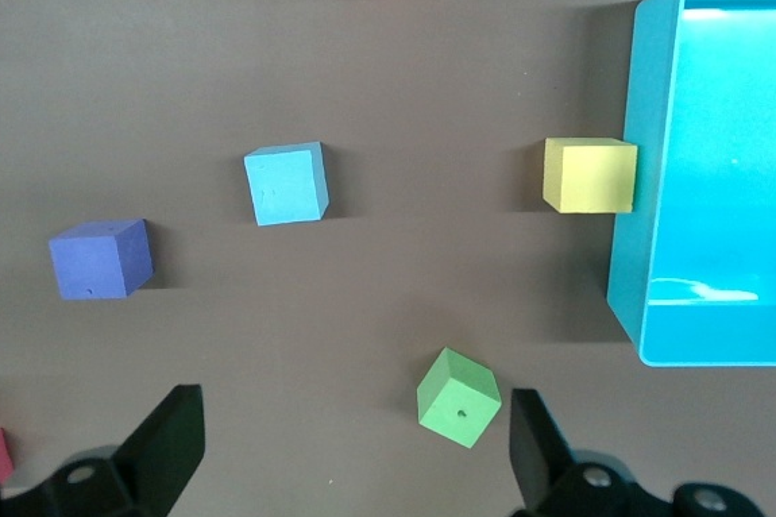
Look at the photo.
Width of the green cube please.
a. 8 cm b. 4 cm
a
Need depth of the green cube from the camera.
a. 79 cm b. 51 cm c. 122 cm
b
